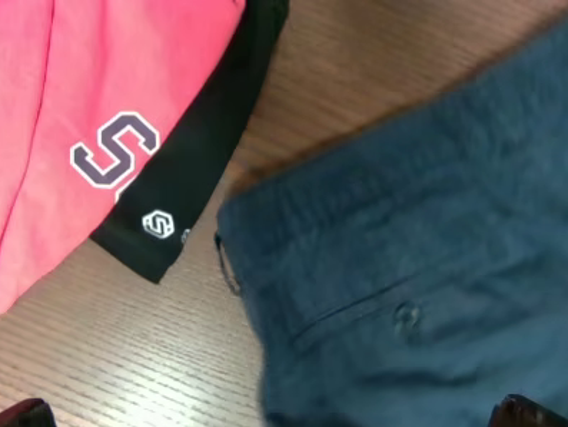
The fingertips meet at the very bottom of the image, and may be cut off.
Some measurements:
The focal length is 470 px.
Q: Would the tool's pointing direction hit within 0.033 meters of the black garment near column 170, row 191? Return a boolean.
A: false
